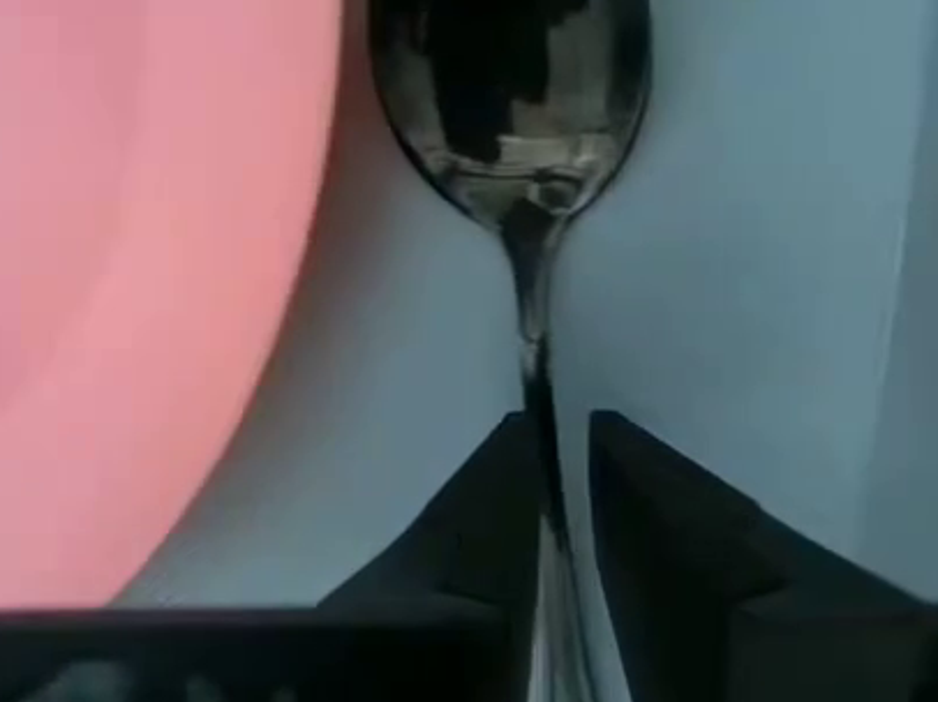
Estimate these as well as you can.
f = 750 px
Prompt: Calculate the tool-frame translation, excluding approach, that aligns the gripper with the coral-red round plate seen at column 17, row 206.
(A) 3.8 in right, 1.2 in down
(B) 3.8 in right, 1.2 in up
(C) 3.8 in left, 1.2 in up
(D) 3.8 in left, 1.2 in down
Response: C

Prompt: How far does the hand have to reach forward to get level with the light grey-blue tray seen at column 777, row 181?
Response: 0.4 in

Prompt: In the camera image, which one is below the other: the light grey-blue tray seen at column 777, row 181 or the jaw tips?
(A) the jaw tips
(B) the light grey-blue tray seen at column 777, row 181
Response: A

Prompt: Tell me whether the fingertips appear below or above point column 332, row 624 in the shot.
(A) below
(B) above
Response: B

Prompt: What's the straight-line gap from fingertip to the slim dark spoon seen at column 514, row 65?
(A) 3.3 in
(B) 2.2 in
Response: B

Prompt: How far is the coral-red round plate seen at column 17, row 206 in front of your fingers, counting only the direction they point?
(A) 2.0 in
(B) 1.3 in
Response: B

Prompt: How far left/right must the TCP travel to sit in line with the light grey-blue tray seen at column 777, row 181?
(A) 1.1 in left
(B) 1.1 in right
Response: B

